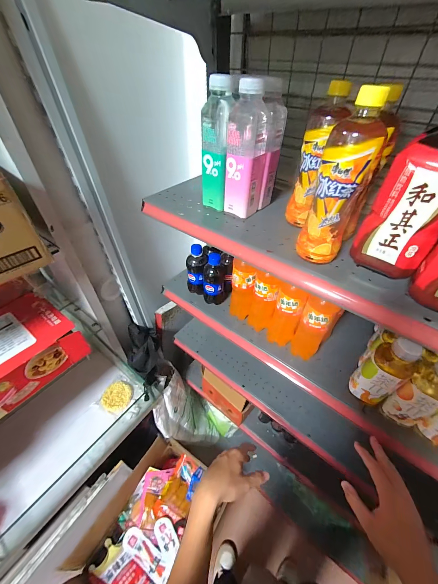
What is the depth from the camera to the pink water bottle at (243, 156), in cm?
43.3
